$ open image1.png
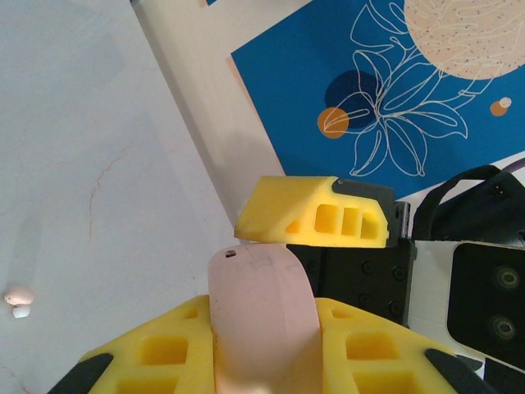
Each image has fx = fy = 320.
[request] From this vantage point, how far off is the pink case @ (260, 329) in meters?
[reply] 0.069m
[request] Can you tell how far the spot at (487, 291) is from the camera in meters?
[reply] 0.122m
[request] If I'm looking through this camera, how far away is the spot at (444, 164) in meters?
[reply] 0.591m
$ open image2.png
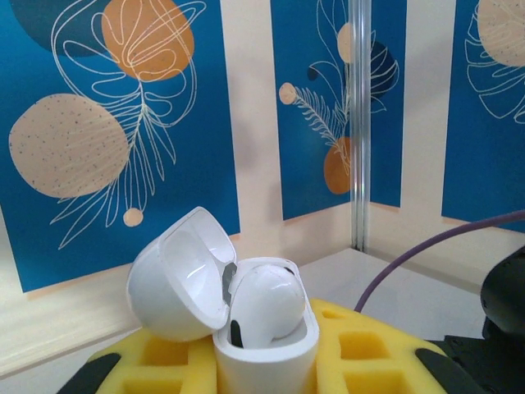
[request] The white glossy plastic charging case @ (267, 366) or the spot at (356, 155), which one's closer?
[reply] the white glossy plastic charging case @ (267, 366)
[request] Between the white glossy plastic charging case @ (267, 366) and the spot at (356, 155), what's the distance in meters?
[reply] 0.919m
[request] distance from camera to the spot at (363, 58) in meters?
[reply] 0.855m
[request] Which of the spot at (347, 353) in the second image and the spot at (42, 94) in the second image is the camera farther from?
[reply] the spot at (42, 94) in the second image
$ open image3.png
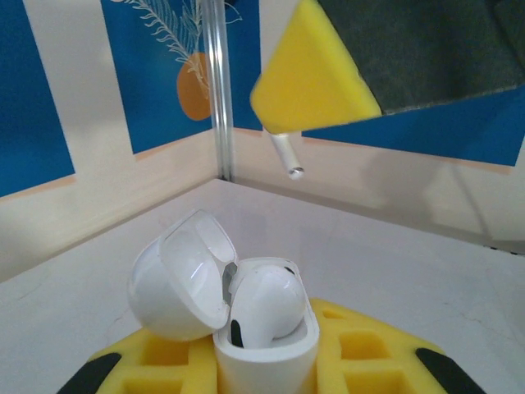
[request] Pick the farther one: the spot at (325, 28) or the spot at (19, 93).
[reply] the spot at (19, 93)
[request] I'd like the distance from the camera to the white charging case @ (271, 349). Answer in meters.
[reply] 0.056m
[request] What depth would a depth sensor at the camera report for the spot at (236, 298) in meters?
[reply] 0.064m
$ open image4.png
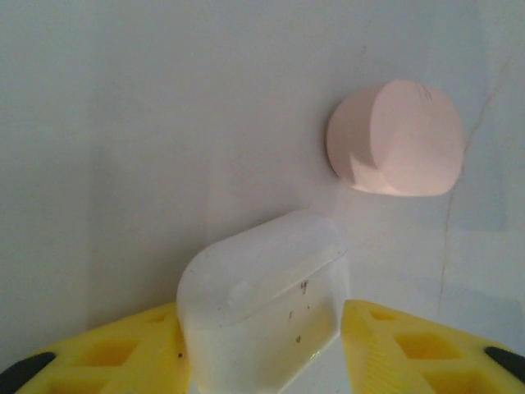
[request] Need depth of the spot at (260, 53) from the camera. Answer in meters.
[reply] 0.104m
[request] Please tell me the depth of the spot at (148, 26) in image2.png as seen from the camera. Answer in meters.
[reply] 0.577m
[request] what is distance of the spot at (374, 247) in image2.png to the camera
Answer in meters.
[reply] 0.961m
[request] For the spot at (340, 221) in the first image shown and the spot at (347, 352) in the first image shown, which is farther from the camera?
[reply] the spot at (340, 221) in the first image shown
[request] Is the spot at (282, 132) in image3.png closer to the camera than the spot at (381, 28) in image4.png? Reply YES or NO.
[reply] YES
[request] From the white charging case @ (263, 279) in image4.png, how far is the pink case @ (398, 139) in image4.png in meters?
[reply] 0.066m
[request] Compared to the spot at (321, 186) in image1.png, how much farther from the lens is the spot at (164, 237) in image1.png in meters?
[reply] 0.350m
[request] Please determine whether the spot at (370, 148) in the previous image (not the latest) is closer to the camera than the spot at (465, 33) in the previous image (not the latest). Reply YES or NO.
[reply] NO
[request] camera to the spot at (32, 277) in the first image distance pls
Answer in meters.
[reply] 0.293m
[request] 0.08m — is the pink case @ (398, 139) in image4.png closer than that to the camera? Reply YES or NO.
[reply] NO
